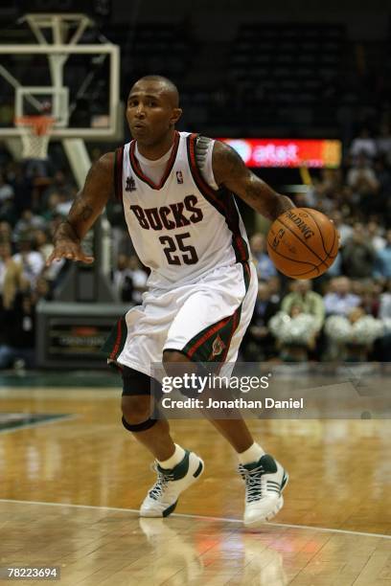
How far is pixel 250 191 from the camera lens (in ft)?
15.6

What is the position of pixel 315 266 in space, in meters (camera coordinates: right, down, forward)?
(0.54, -0.12, 4.75)

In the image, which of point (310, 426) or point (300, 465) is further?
point (310, 426)

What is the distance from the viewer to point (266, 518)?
4.71 meters

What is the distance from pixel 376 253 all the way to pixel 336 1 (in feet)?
38.5

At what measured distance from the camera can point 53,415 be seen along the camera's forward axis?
9.62 m

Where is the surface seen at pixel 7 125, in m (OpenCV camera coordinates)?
(-2.45, -2.18, 13.74)

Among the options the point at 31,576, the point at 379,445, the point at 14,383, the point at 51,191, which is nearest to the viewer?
the point at 31,576

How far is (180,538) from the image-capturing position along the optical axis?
14.9ft

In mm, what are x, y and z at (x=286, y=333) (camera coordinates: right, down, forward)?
(1116, 502, 13008)

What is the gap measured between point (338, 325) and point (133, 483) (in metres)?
7.35

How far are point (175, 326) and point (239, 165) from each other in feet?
2.61

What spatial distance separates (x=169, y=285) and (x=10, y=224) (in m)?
13.4

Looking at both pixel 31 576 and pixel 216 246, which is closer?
pixel 31 576

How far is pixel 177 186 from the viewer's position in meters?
4.79

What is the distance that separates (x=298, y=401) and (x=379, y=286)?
8561 millimetres

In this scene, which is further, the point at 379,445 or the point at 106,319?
the point at 106,319

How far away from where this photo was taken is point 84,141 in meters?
16.3

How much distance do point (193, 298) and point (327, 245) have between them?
645mm

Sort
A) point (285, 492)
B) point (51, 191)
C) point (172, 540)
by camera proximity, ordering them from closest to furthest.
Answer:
point (172, 540), point (285, 492), point (51, 191)

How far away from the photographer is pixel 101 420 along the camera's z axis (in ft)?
30.0

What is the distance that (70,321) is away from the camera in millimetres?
14352

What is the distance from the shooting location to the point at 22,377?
1342cm
